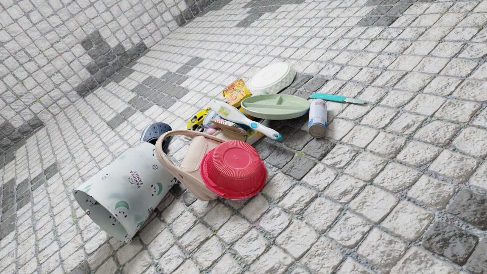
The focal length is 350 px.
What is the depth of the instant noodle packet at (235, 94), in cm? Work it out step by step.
Endpoints: (226, 102), (246, 87)
True size ≈ 10.1 cm
Apparent size = √((246 − 226)² + (102 − 87)²) = 25 px
Distance = focal length × true size ÷ apparent size = 350 × 10.1 ÷ 25 = 141.4 cm
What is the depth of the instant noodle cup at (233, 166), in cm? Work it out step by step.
Endpoints: (200, 169), (266, 169)
True size ≈ 18.5 cm
Apparent size = 266 − 200 = 66 px
Distance = focal length × true size ÷ apparent size = 350 × 18.5 ÷ 66 = 98.1 cm
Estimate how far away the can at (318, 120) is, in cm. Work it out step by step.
Endpoints: (317, 98), (317, 138)
True size ≈ 12.0 cm
Apparent size = 138 − 98 = 40 px
Distance = focal length × true size ÷ apparent size = 350 × 12.0 ÷ 40 = 105.0 cm
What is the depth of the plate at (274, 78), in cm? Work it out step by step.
Endpoints: (251, 93), (291, 66)
True size ≈ 19.5 cm
Apparent size = √((291 − 251)² + (93 − 66)²) = 48 px
Distance = focal length × true size ÷ apparent size = 350 × 19.5 ÷ 48 = 142.2 cm
